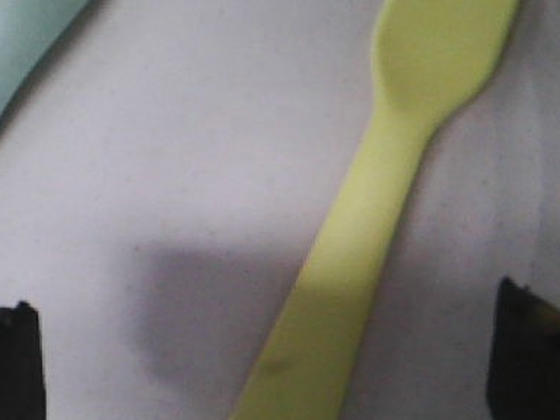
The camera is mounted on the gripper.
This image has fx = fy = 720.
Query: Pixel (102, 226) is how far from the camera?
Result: ~16 cm
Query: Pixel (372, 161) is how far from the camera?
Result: ~15 cm
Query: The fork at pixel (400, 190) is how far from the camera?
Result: ~15 cm
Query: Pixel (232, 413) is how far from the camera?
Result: ~15 cm
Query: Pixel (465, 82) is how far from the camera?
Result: ~14 cm
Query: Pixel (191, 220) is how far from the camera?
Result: ~16 cm
